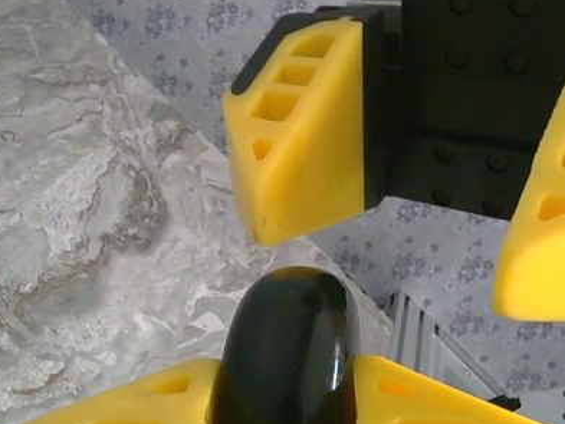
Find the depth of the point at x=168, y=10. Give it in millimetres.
709
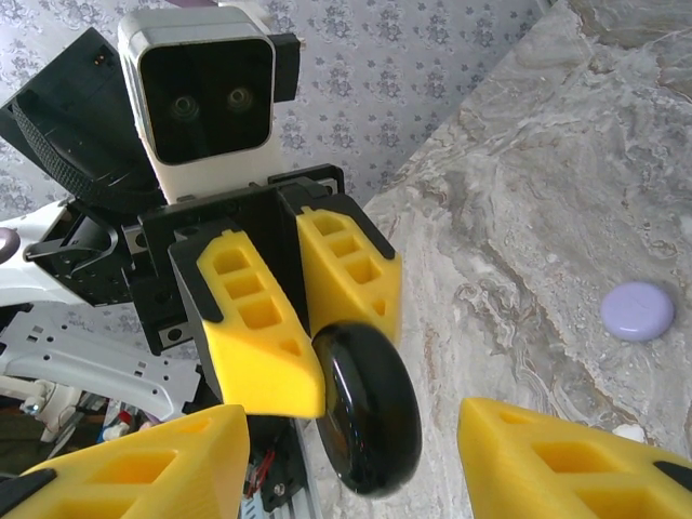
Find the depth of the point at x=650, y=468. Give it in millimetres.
60
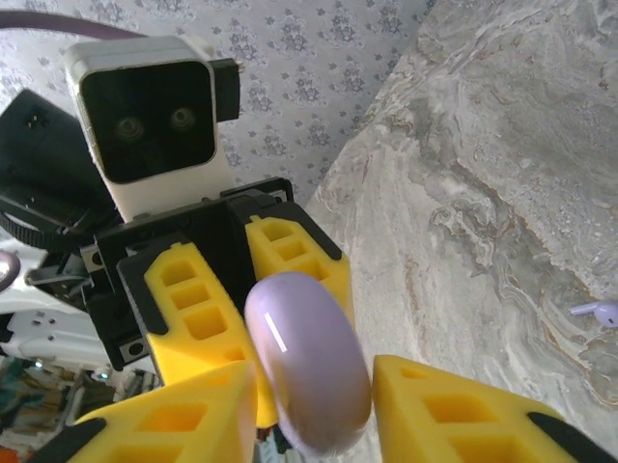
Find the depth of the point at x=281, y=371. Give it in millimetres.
88
